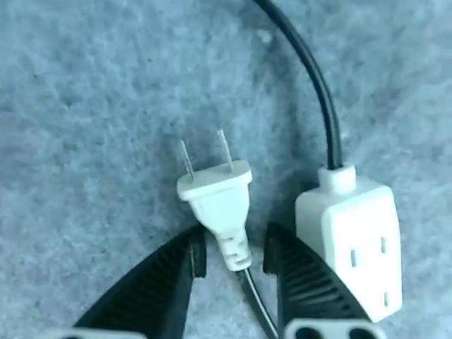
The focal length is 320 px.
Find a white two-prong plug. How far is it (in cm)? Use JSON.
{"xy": [215, 192], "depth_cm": 10.3}
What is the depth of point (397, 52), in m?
0.095
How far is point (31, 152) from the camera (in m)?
0.103
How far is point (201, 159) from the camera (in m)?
0.107
